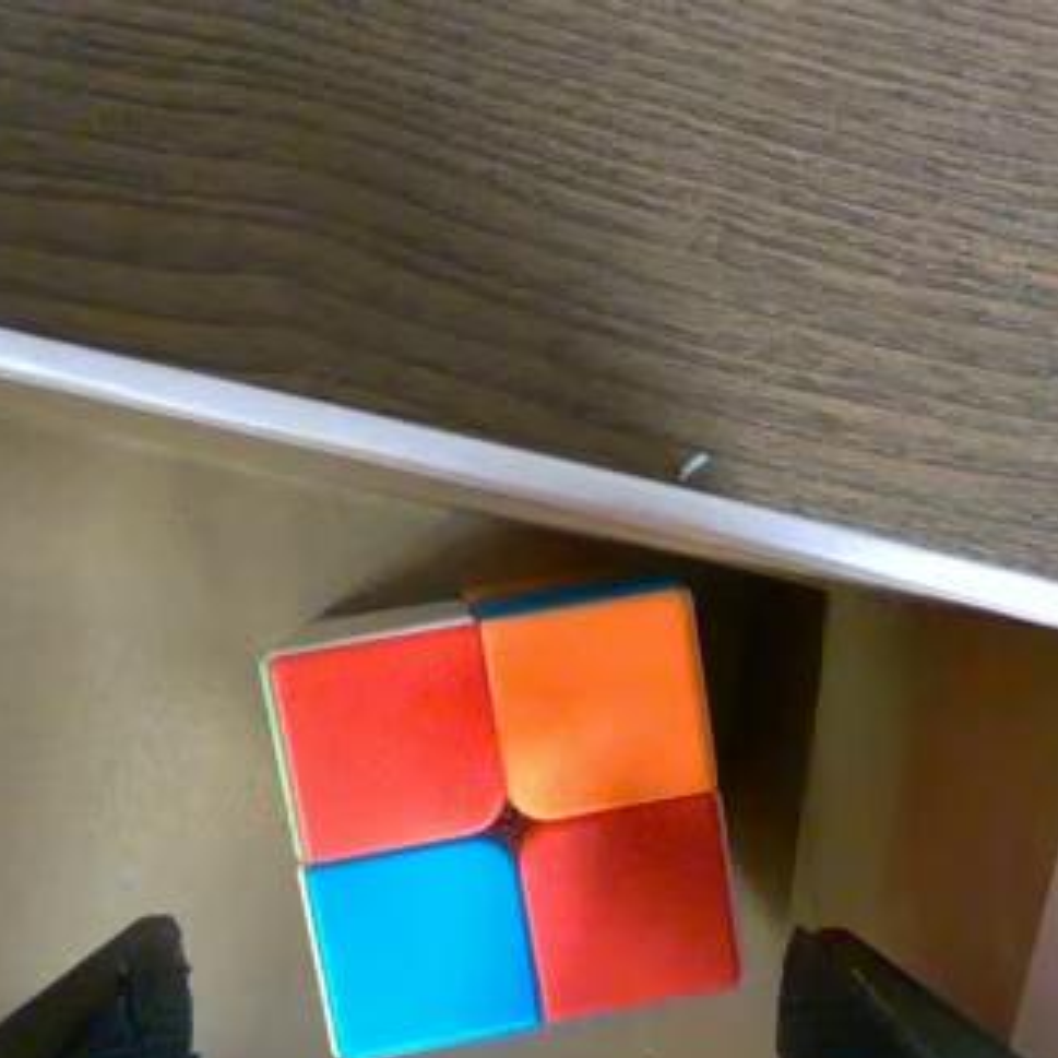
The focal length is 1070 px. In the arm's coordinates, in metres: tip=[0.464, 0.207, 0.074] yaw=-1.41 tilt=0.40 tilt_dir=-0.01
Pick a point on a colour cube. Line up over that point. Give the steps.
Colour cube: at (489, 722)
Spot straight below the gripper: (480, 879)
Gap right in the picture ≈ 0.001 m
Gap up in the picture ≈ 0.018 m
Picture right, in the arm's axes = (cos(yaw), sin(yaw)) = (cos(-1.41), sin(-1.41)) = (0.160, -0.987)
Picture up, in the arm's axes = (-sin(yaw), cos(yaw)) = (0.987, 0.160)
Move = gap right × picture right + gap up × picture up = 0.001 × (0.160, -0.987) + 0.018 × (0.987, 0.160) = (0.018, 0.002) m
Target = tip + move = (0.464, 0.207) + (0.018, 0.002) = (0.482, 0.209) m
Length of the move = √(0.018² + 0.002²) = 0.018 m
Lined up to begin with (within 0.02 m)? 0.018 < 0.02, so yes
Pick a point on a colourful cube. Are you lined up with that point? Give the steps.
Colourful cube: at (388, 751)
Spot straight below the gripper: (480, 879)
Gap right in the picture ≈ -0.010 m
Gap up in the picture ≈ 0.015 m
Picture right, in the arm's axes = (cos(yaw), sin(yaw)) = (cos(-1.41), sin(-1.41)) = (0.160, -0.987)
Picture up, in the arm's axes = (-sin(yaw), cos(yaw)) = (0.987, 0.160)
Move = gap right × picture right + gap up × picture up = -0.010 × (0.160, -0.987) + 0.015 × (0.987, 0.160) = (0.013, 0.012) m
Target = tip + move = (0.464, 0.207) + (0.013, 0.012) = (0.477, 0.219) m
Length of the move = √(0.013² + 0.012²) = 0.018 m
Lined up (within 0.02 m)? 0.018 < 0.02, so yes
